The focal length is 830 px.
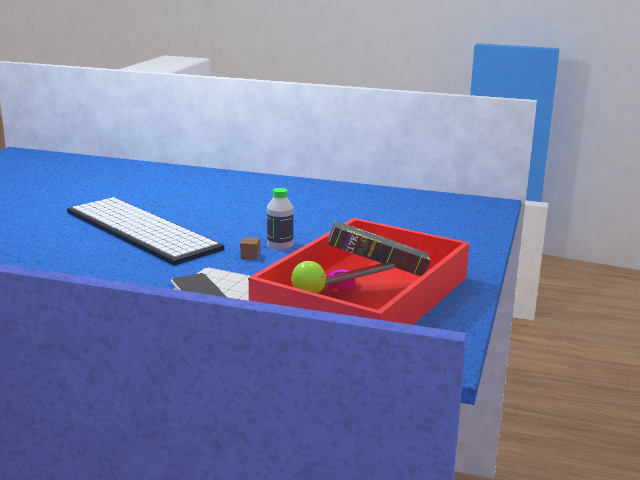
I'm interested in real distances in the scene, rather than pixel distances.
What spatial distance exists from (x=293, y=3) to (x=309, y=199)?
7.797ft

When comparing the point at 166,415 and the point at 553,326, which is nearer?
the point at 166,415

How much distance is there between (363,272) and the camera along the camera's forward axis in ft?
4.97

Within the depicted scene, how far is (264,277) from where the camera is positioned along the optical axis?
1478mm

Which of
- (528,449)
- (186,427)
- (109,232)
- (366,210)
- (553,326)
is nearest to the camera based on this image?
(186,427)

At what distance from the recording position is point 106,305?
94.2 centimetres

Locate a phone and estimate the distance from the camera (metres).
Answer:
(358,273), 1.513 metres

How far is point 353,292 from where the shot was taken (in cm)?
157.4

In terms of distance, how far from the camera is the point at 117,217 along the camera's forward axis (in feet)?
6.25

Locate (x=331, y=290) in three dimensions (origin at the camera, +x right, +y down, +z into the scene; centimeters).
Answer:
(2.2, 9.6, 158.1)

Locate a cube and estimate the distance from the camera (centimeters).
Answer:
[250,248], 171.8 centimeters

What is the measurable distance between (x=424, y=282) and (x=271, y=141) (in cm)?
94.2

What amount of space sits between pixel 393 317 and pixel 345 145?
93.1 centimetres

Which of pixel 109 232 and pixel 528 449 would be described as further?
pixel 528 449

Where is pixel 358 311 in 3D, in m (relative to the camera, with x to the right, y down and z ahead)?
(0.062, 0.116, 1.348)

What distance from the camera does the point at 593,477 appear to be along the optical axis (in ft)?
8.05

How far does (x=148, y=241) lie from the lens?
5.795 ft

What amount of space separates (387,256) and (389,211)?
1.570 ft

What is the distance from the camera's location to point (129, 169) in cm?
233.1
